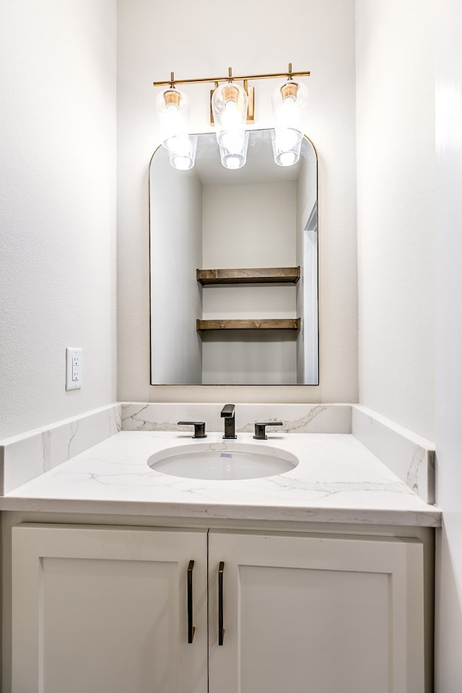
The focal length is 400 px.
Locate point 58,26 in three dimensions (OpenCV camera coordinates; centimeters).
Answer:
(-45, -84, 106)

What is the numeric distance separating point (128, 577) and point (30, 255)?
0.73 metres

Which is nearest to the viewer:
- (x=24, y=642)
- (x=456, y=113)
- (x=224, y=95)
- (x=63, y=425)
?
(x=456, y=113)

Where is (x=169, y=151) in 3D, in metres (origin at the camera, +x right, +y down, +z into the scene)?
(-0.22, -0.69, 1.43)

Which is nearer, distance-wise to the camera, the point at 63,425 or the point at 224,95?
the point at 63,425

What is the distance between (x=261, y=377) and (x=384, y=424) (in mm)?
502

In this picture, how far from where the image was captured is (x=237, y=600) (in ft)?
2.57

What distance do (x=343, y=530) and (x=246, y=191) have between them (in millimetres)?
1122

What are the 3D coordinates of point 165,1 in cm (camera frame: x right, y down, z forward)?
(-24, -126, 148)

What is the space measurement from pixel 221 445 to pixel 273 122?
113 cm

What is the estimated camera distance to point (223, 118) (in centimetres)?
135

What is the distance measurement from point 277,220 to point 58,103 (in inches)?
29.1

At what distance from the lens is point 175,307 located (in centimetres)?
147

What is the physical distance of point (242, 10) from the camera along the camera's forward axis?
1.44 m

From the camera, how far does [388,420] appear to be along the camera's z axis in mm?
1045

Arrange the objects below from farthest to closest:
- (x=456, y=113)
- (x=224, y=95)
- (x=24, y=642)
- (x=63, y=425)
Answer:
(x=224, y=95) > (x=63, y=425) > (x=24, y=642) > (x=456, y=113)

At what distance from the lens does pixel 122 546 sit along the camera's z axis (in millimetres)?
801

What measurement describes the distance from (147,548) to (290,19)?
1717mm

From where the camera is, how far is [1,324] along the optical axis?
84 centimetres

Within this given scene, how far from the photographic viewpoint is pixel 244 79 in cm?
139

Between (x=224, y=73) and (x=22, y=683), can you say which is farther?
(x=224, y=73)

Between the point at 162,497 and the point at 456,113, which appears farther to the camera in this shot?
the point at 162,497

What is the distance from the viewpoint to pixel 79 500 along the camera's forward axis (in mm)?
808
